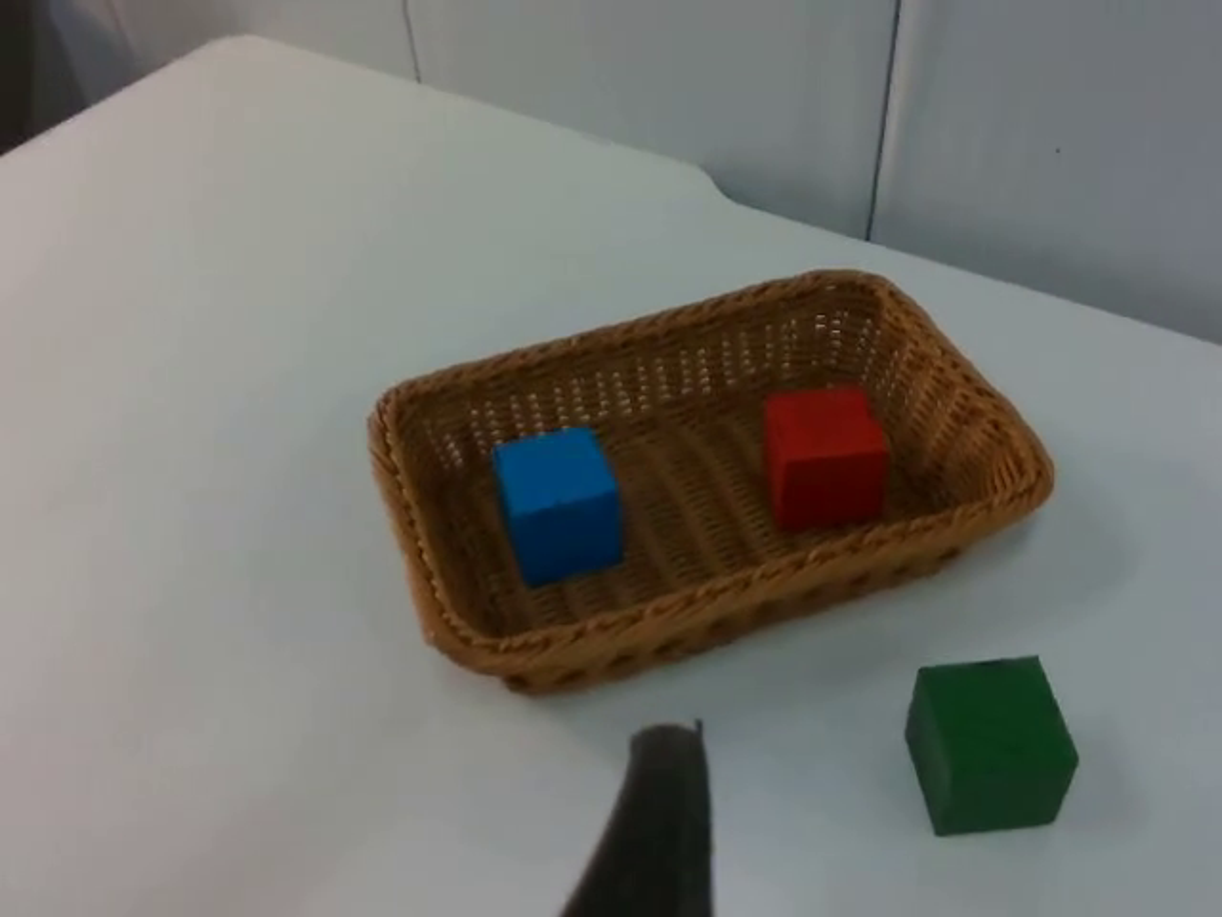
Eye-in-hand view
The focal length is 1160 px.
Can you tell how far the green cube near (991, 742) is from the camera?
A: 886 millimeters B: 3537 millimeters C: 1770 millimeters D: 443 millimeters
D: 443 millimeters
Does the green cube near (991, 742) have a width larger than 100 millimeters?
A: No B: Yes
A: No
What is the distance between the camera and the basket near (411, 554)?
A: 503 millimeters B: 829 millimeters
A: 503 millimeters
What is the longest dimension of the basket near (411, 554)?
A: 287 millimeters B: 460 millimeters
A: 287 millimeters
Measure how far the basket near (411, 554) and the green cube near (991, 742) are from each other.
A: 122 millimeters B: 247 millimeters C: 60 millimeters D: 500 millimeters
B: 247 millimeters
